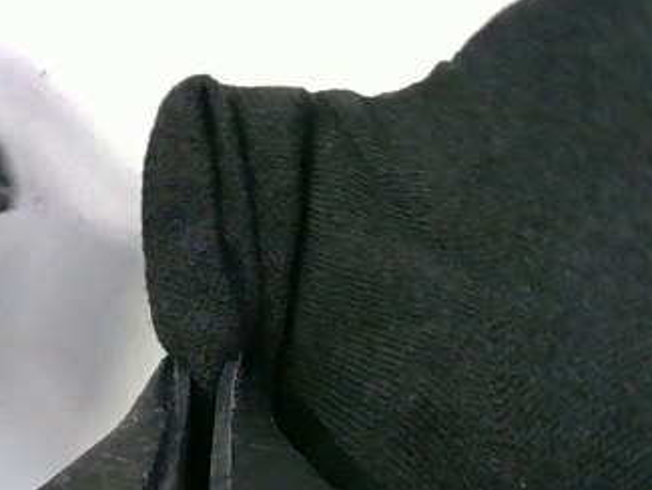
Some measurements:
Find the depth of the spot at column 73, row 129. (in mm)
around 189 millimetres
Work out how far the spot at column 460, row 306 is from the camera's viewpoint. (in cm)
around 13.6 centimetres
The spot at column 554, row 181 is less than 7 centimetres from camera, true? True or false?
false
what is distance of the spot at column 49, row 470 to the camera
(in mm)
around 173 millimetres
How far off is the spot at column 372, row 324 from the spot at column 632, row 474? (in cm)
around 4.7 centimetres
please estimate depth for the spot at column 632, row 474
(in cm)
around 12.3 centimetres
